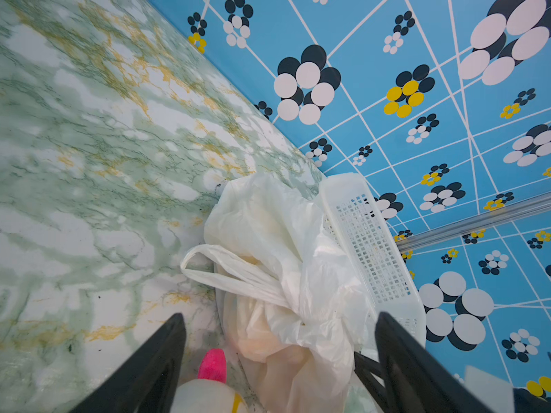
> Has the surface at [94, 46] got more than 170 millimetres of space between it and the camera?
yes
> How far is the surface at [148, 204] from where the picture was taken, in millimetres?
around 281 millimetres
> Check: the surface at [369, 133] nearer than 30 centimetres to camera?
no
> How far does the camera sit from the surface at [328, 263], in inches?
around 8.9 inches
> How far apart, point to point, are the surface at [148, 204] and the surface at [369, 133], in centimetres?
around 54.9 centimetres
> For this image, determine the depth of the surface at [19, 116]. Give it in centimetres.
around 22.0 centimetres
